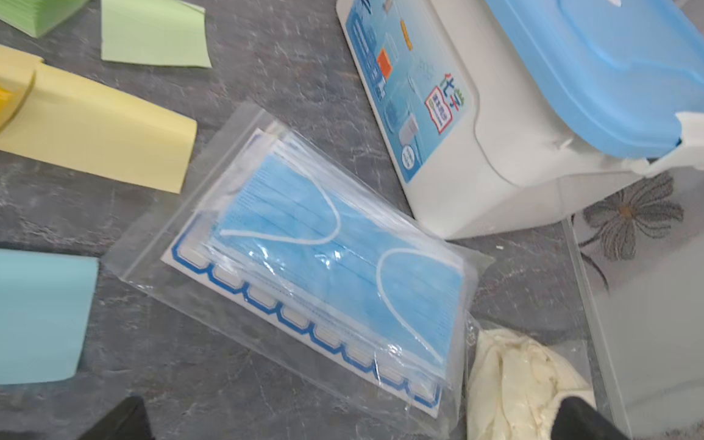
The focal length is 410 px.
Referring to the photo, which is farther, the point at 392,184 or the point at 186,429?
the point at 392,184

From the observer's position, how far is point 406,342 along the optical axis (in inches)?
11.75

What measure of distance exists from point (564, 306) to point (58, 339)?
41.3 centimetres

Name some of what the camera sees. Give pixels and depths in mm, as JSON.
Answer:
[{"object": "mask packet", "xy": [323, 268], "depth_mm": 302}]

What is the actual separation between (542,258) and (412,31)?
258 millimetres

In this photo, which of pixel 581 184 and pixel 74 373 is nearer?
pixel 74 373

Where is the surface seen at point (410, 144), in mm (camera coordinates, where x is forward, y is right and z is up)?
(338, 49, 60)

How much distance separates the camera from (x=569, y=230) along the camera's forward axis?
479 mm

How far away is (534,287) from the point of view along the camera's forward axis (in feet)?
1.336

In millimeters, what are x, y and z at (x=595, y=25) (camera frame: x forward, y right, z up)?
(245, 149, 111)

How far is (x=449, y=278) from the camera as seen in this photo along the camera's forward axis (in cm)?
33.6

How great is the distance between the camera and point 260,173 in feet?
1.066

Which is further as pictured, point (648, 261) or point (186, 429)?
point (648, 261)

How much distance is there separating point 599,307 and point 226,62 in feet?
1.572

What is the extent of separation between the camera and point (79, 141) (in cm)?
27.5

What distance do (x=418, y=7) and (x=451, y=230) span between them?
0.539ft

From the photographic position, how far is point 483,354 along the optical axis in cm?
32.2

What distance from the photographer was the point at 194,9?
38.6 centimetres
